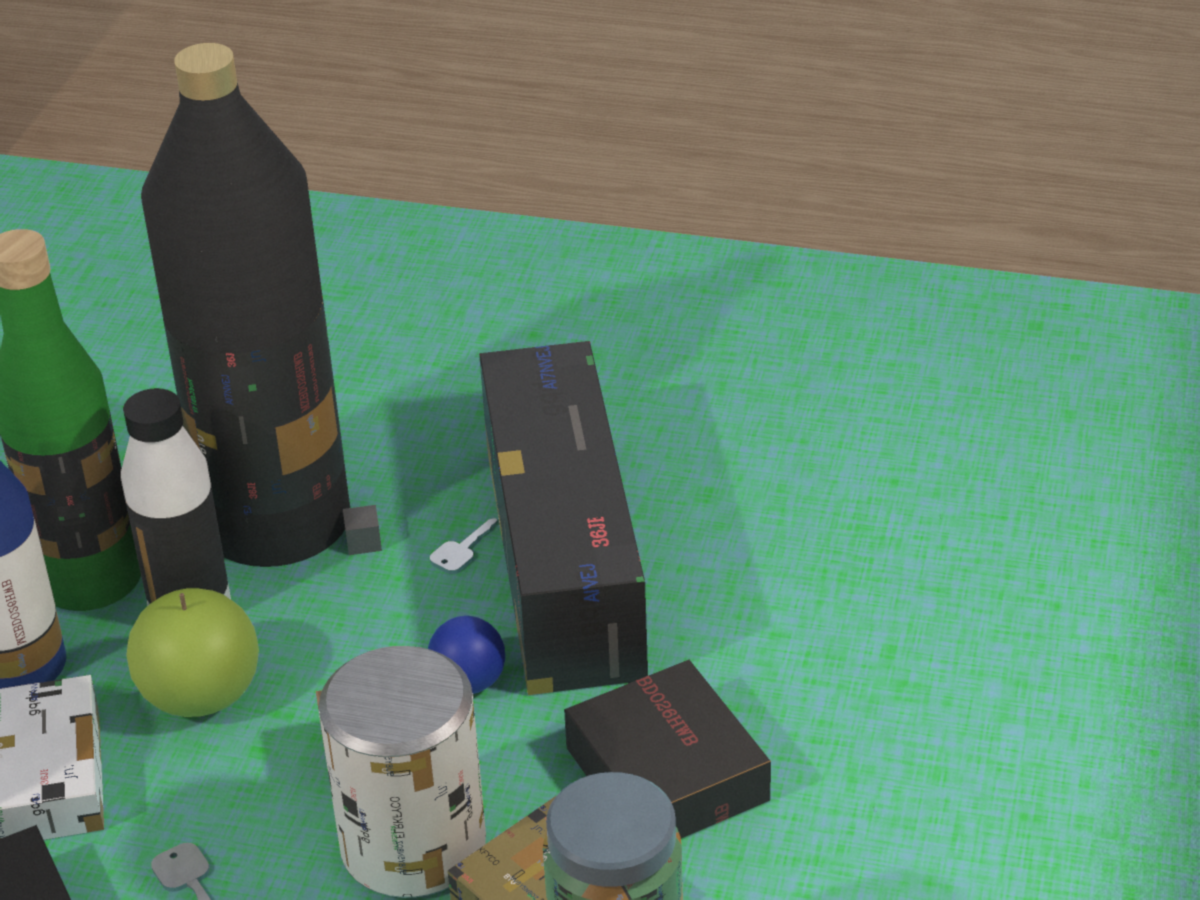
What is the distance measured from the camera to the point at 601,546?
4.320ft

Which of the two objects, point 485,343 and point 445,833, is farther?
point 485,343

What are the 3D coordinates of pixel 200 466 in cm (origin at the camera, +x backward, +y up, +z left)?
(-133.1, -0.9, 21.5)

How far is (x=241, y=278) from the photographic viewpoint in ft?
4.25

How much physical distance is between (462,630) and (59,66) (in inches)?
78.75

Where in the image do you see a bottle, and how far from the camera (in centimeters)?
(169, 500), 132.2 centimeters

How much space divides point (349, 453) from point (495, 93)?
160.4cm

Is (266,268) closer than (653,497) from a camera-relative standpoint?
Yes

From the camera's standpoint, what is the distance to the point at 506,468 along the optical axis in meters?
1.37

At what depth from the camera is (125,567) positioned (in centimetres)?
140.1

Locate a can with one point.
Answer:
(403, 768)

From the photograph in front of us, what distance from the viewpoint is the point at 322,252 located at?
1667mm

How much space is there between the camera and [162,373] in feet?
5.15

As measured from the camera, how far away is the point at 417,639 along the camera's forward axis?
1374mm

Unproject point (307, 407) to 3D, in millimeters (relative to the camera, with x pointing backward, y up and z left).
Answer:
(-1369, 24, 162)

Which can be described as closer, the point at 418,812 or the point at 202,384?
the point at 418,812

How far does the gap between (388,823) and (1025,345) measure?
57.8cm

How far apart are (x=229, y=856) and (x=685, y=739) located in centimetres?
24.0

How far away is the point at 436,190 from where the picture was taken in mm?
2883
